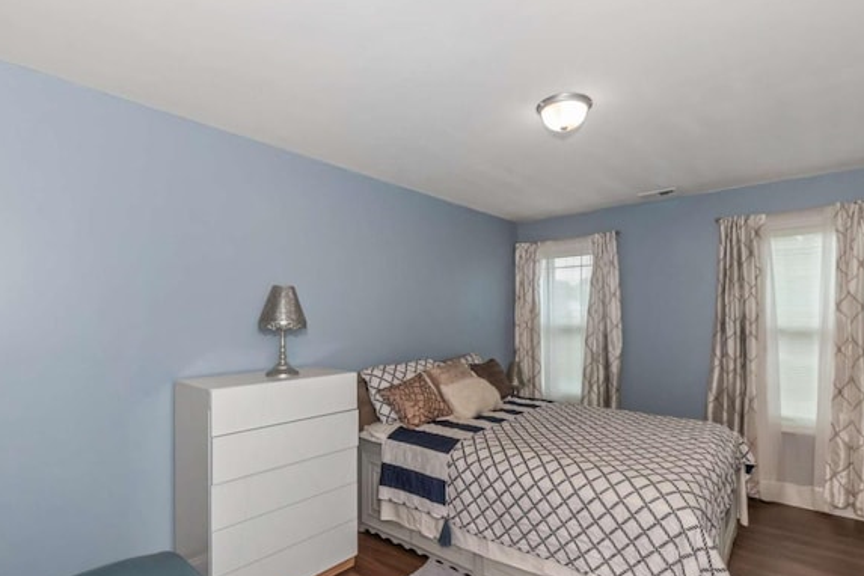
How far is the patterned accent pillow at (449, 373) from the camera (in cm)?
316.4
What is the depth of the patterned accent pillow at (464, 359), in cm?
376.0
